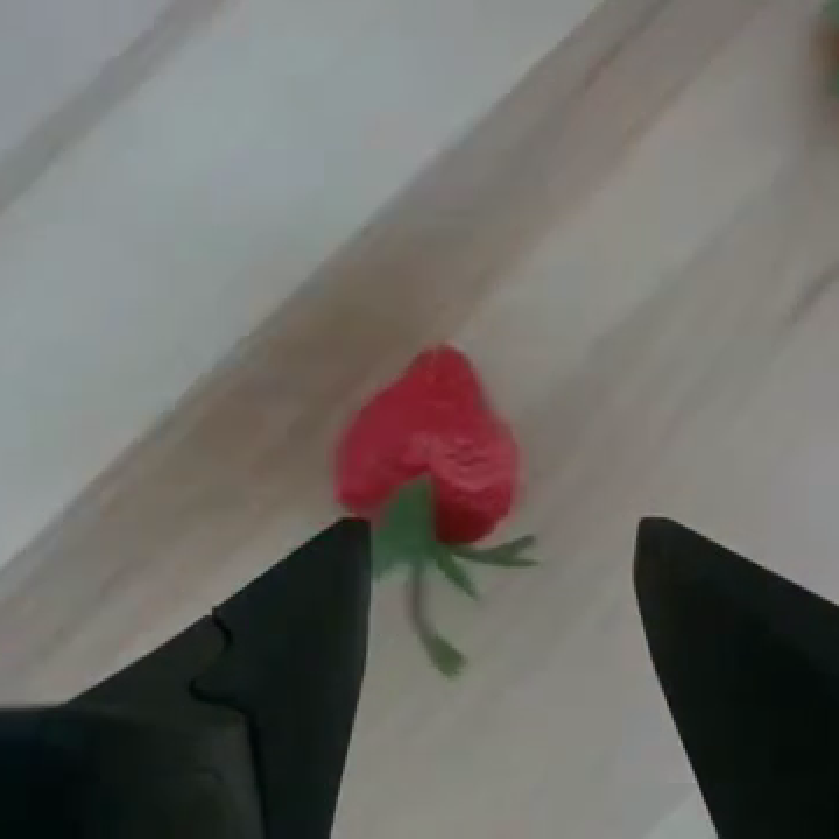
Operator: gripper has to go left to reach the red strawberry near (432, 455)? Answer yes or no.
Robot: yes
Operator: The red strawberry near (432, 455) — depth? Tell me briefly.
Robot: Depth: 120 mm.
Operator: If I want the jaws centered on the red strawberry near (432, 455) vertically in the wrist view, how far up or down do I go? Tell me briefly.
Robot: Jog 10 mm up.
